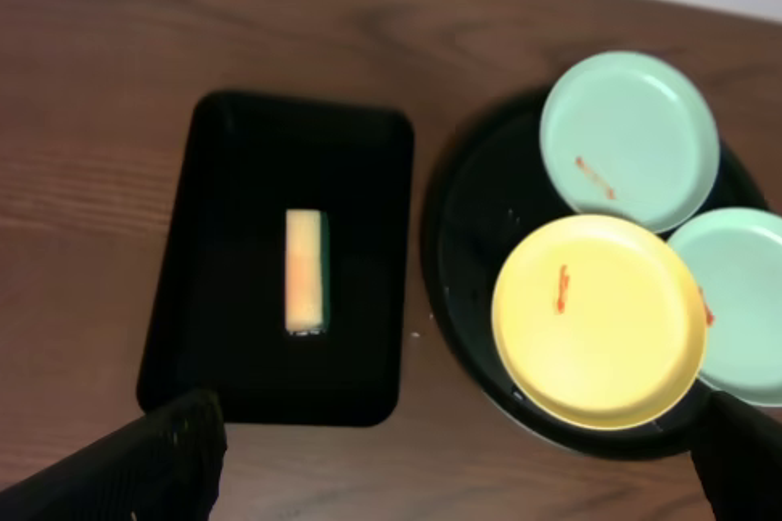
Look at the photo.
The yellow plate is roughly 7 inches across.
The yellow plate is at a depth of 18 inches.
